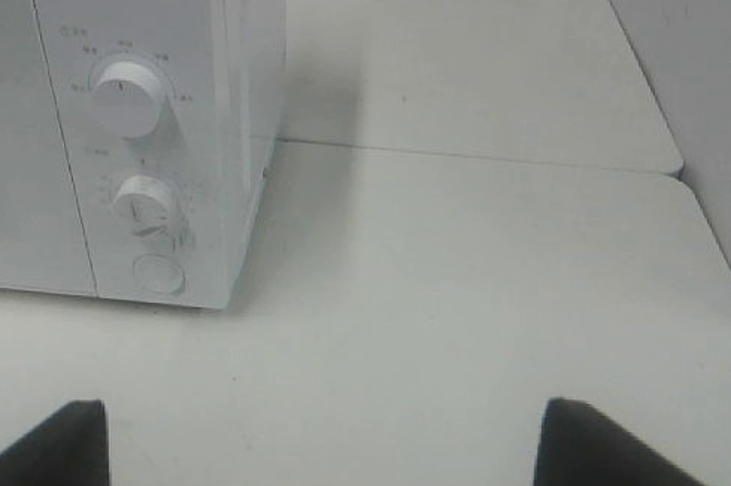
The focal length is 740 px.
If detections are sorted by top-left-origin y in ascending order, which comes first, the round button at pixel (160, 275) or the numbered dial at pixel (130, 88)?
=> the numbered dial
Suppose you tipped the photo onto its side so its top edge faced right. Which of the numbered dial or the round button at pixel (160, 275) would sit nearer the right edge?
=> the numbered dial
